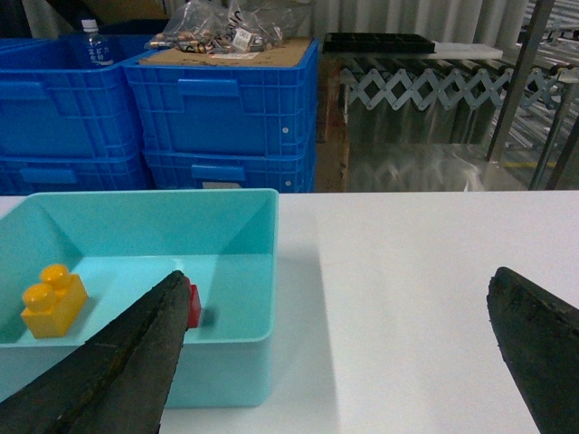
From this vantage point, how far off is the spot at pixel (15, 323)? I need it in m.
0.405 metres, roughly.
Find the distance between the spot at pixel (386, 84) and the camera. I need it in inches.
I'd estimate 55.2 inches.
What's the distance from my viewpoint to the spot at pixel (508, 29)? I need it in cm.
That's 182.5 centimetres.
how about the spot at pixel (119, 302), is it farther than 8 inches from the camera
Yes
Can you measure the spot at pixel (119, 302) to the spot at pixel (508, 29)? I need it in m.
Somewhere around 2.187 metres.
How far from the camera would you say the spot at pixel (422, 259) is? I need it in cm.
I'd say 50.8 centimetres.
